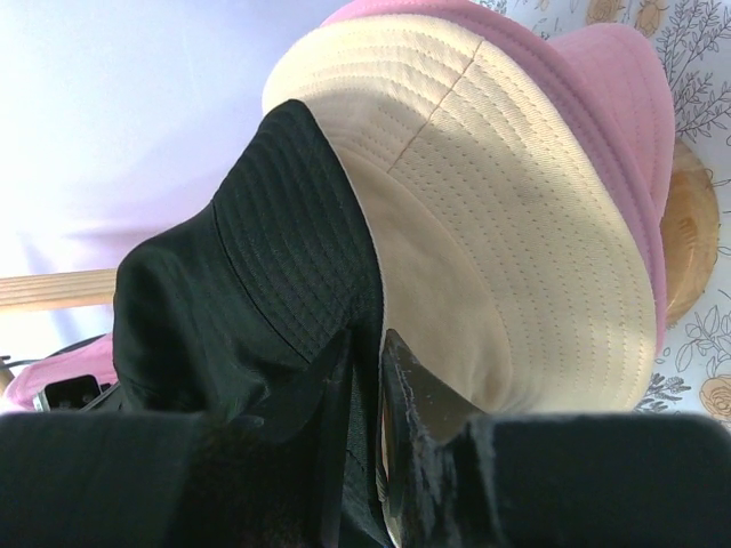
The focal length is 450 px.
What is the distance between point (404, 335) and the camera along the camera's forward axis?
0.143 metres

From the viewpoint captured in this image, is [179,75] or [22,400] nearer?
[22,400]

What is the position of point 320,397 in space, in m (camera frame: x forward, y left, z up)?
(0.088, 0.010, -0.023)

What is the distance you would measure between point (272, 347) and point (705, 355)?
10.20 inches

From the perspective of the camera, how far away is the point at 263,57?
524 mm

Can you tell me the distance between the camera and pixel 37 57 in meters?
0.455

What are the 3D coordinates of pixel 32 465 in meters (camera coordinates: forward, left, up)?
(0.032, 0.024, -0.013)

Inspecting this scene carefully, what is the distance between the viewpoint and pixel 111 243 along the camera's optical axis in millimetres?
648

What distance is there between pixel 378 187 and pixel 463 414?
93mm

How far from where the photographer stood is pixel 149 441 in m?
0.033

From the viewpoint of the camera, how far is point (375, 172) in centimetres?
15.4

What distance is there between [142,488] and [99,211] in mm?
683

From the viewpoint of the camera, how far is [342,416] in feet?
0.336

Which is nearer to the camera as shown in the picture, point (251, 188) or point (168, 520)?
point (168, 520)

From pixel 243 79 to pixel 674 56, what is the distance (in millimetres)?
445

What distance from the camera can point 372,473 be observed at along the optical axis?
13.0 cm

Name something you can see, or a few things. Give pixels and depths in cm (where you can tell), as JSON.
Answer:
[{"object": "pink hat", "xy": [605, 114]}, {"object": "tan hat", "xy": [480, 194], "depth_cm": 14.6}]

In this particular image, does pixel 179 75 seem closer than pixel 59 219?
Yes
